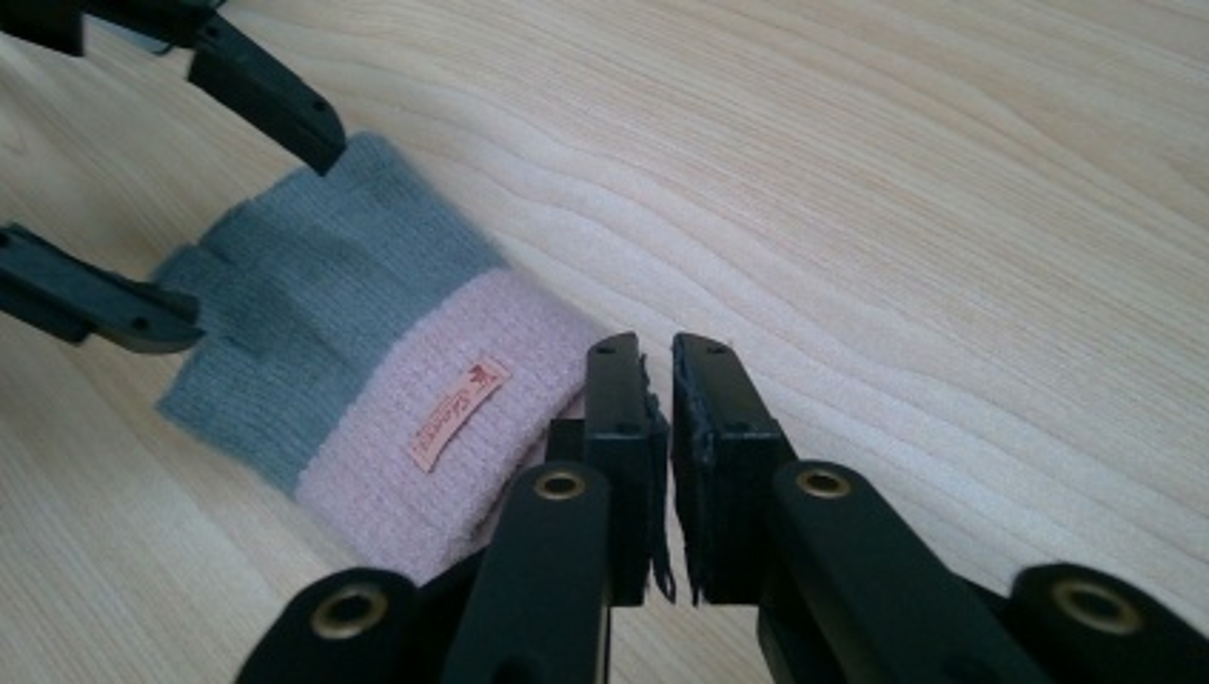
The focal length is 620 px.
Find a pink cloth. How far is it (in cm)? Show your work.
Pixel: (409, 514)
Edges: (360, 550), (544, 293)
Size in the image = √((544 - 360)² + (550 - 293)²) = 316 px
True size ≈ 8.2 cm
Depth = focal length × true size / size in the image = 620 × 8.2 / 316 = 16.1 cm
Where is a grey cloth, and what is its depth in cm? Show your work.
Pixel: (326, 263)
Edges: (183, 426), (416, 175)
Size in the image = √((416 - 183)² + (426 - 175)²) = 342 px
True size ≈ 11.1 cm
Depth = focal length × true size / size in the image = 620 × 11.1 / 342 = 20.1 cm
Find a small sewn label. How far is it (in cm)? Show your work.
Pixel: (486, 377)
Edges: (413, 460), (495, 362)
Size in the image = √((495 - 413)² + (460 - 362)²) = 128 px
True size ≈ 3.2 cm
Depth = focal length × true size / size in the image = 620 × 3.2 / 128 = 15.5 cm
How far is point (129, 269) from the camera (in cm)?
23.5
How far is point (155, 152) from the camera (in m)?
0.259
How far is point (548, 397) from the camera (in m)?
0.153
